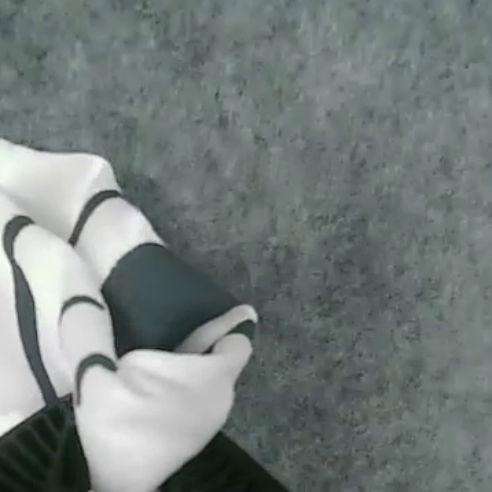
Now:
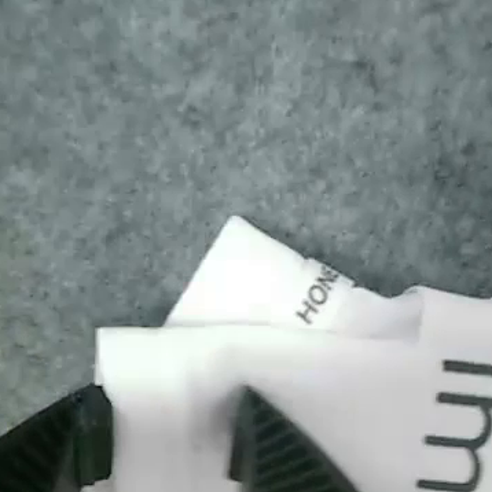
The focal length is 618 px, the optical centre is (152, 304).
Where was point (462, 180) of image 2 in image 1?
[7, 28]
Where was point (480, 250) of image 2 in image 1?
[18, 109]
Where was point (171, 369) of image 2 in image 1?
out of view
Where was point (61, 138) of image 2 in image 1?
out of view
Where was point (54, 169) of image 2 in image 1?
out of view
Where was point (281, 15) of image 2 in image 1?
out of view
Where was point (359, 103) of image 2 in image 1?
out of view
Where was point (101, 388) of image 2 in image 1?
out of view
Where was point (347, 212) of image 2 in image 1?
out of view
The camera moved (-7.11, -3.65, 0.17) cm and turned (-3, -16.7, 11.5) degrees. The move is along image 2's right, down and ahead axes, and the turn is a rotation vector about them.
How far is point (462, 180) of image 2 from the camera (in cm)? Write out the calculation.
Same point in image 1: (7, 28)
Lens distortion: small
Without the rotation = (7, 28) rotated by (3, 16.7, -11.5) degrees = (133, 16)
Disparity in x = 133 - 462 = -329 px
Pixels from centre = 133 - 152 = -19 px
Depth = (focal length * move right - pixels from centre * move ahead) / disparity = (618 * (-7.11) - (-19) * 0.17) / (-329) = (-4393.98 - (-3.23)) / (-329) = -4390.75 / (-329) = 13.3 cm
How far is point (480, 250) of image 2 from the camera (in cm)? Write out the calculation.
Same point in image 1: (18, 109)
Lens distortion: small
Without the rotation = (18, 109) rotated by (3, 16.7, -11.5) degrees = (160, 92)
Disparity in x = 160 - 480 = -320 px
Pixels from centre = 160 - 152 = 8 px
Depth = (focal length * move right - pixels from centre * move ahead) / disparity = (618 * (-7.11) - 8 * 0.17) / (-320) = (-4393.98 - 1.36) / (-320) = -4395.34 / (-320) = 13.7 cm
